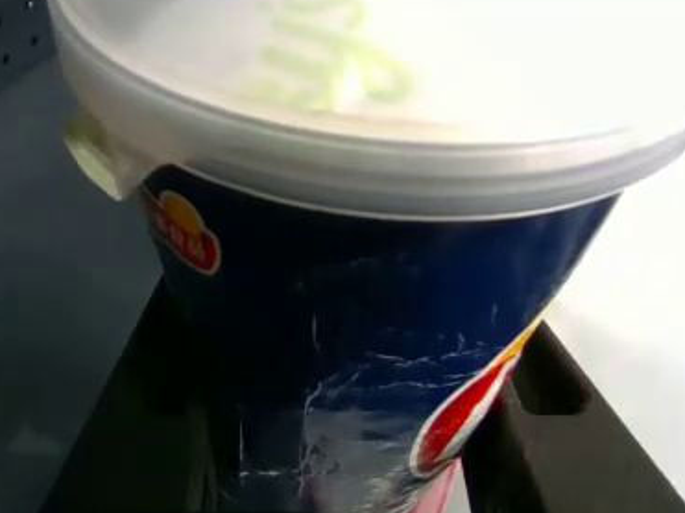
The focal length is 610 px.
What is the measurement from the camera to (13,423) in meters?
0.225

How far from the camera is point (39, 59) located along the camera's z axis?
0.369m

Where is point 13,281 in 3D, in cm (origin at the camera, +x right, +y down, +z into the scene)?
(-15.0, 1.2, 26.4)

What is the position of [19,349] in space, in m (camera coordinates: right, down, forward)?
(-0.136, 0.040, 0.244)

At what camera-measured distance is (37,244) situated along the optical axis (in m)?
0.279

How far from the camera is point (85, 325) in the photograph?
0.256 metres

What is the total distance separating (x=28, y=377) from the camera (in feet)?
0.778

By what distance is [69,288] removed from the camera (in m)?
0.267

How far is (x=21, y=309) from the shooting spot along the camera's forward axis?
0.256 meters

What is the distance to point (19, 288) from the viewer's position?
26.2cm

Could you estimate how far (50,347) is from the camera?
24.7 centimetres

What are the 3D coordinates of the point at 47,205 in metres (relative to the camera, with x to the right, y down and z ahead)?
(-0.150, -0.026, 0.294)
